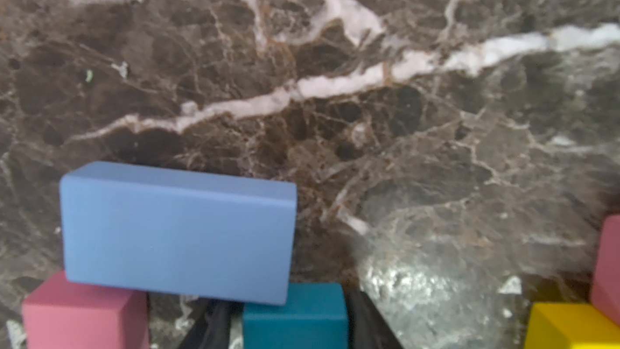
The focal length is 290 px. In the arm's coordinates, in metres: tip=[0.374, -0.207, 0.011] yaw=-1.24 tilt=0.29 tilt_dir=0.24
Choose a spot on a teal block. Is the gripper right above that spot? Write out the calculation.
Teal block: at (292, 339)
Where the gripper would land: (288, 306)
Offset right in the picture ~ 0.002 m
Offset up in the picture ~ 0.002 m
Picture right, in the arm's axes = (cos(yaw), sin(yaw)) = (cos(-1.24), sin(-1.24)) = (0.325, -0.946)
Picture up, in the arm's axes = (-sin(yaw), cos(yaw)) = (0.946, 0.325)
Move = offset right * picture right + offset up * picture up = 0.002 * (0.325, -0.946) + 0.002 * (0.946, 0.325) = (0.003, -0.001) m
New position = tip + move = (0.374, -0.207) + (0.003, -0.001) = (0.377, -0.208) m
Length of the move = sqrt(0.003**2 + (-0.001)**2) = 0.003 m
Lined up (within 0.02 m)? 0.003 < 0.02, so yes
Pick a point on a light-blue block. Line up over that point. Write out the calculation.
Light-blue block: at (178, 232)
Where the gripper would land: (288, 306)
Offset right in the picture ~ -0.028 m
Offset up in the picture ~ 0.032 m
Picture right, in the arm's axes = (cos(yaw), sin(yaw)) = (cos(-1.24), sin(-1.24)) = (0.325, -0.946)
Picture up, in the arm's axes = (-sin(yaw), cos(yaw)) = (0.946, 0.325)
Move = offset right * picture right + offset up * picture up = -0.028 * (0.325, -0.946) + 0.032 * (0.946, 0.325) = (0.021, 0.037) m
New position = tip + move = (0.374, -0.207) + (0.021, 0.037) = (0.395, -0.170) m
Length of the move = sqrt(0.021**2 + 0.037**2) = 0.043 m
Lined up before the move (within 0.02 m)? 0.043 >= 0.02, so no
